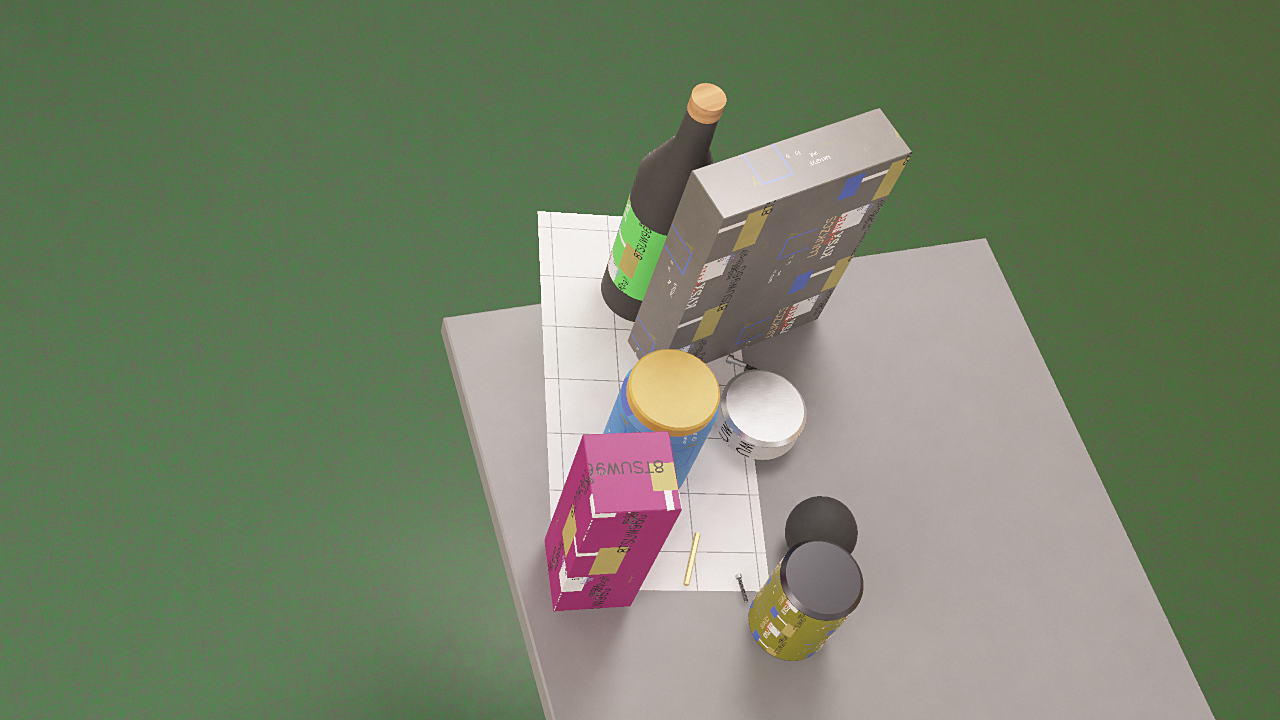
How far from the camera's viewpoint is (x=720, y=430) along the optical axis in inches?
56.52

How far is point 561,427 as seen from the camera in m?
1.42

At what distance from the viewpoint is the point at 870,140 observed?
130.3cm

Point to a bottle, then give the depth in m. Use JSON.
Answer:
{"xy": [658, 202], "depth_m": 1.334}

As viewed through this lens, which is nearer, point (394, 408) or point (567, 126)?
point (394, 408)

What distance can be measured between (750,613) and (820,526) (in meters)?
0.10

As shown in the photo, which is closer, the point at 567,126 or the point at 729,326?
the point at 729,326

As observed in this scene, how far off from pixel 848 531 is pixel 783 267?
248 mm

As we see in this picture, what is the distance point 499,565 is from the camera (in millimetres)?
2135

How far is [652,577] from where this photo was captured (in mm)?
1355

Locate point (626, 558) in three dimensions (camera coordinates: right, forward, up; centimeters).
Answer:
(-1.1, 123.5, -16.4)

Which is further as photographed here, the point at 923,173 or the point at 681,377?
the point at 923,173

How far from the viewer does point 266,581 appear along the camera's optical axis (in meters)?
2.05

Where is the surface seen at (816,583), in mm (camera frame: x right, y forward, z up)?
(149, 1262, -189)

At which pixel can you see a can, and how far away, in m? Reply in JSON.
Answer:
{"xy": [760, 414], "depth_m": 1.425}

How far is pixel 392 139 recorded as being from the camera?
2.48 m

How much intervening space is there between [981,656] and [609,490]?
1.451 ft

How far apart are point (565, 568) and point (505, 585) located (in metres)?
0.88

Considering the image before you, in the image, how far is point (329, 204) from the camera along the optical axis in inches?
94.02
